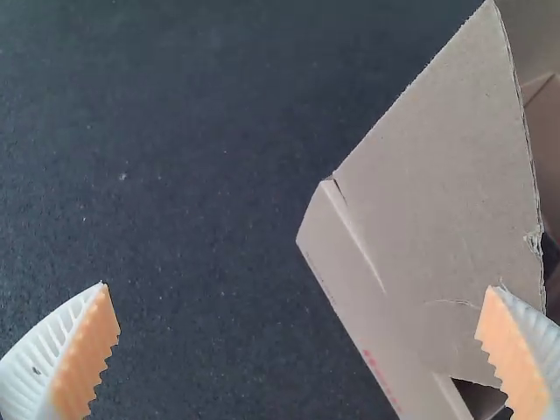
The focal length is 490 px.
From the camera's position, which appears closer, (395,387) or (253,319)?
(395,387)

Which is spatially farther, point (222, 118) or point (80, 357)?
point (222, 118)

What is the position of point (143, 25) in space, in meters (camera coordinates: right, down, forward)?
(-0.121, -0.148, 0.326)

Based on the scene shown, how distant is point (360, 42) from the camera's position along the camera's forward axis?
0.344 metres

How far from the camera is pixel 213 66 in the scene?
1.046ft

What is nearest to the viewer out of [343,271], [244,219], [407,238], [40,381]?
[40,381]

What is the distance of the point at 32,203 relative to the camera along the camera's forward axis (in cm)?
26.8

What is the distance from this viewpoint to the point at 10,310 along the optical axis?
9.55 inches

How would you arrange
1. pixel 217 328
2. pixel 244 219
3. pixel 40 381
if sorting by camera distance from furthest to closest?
pixel 244 219
pixel 217 328
pixel 40 381

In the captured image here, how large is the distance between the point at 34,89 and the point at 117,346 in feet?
0.657

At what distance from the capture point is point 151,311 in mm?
258

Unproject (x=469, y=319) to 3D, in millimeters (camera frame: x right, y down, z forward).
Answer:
(55, 33, 148)

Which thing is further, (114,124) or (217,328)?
(114,124)

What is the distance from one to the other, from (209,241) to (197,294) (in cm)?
3.2

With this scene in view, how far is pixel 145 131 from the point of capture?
0.968ft

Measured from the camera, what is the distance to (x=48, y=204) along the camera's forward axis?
269 millimetres

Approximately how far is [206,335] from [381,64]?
0.227m

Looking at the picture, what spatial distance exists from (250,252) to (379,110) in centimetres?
13.3

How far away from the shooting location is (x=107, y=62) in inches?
12.23

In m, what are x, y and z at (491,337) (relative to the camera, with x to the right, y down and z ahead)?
(0.050, 0.031, 0.116)

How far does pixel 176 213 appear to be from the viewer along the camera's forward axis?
28.0 centimetres

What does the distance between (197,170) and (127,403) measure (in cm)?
14.8

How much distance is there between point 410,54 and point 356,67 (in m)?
0.050
